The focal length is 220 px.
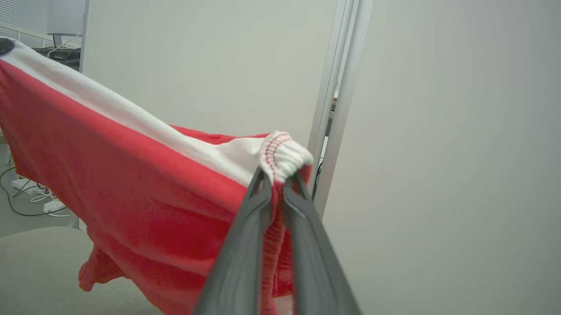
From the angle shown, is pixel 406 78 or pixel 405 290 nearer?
pixel 406 78

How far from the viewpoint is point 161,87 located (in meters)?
0.65

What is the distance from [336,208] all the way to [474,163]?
287 millimetres

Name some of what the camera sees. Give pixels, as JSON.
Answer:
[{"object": "shorts", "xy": [131, 187]}]

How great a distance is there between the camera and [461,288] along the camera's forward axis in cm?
45.0

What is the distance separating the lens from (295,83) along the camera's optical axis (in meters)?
0.52

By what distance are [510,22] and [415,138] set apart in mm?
253

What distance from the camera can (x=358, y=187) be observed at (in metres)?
0.49

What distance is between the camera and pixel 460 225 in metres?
0.43

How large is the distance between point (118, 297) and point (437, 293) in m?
0.66

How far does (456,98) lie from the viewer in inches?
15.60

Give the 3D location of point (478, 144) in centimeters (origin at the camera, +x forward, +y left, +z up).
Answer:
(39.2, -37.4, 2.1)

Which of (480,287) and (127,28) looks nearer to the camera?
(480,287)

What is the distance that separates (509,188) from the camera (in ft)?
1.26

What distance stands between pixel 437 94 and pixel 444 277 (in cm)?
39.9

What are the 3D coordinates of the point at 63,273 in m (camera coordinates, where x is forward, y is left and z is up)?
(0.397, 0.427, -0.235)

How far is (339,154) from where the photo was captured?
49.4cm

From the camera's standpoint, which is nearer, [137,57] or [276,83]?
[276,83]
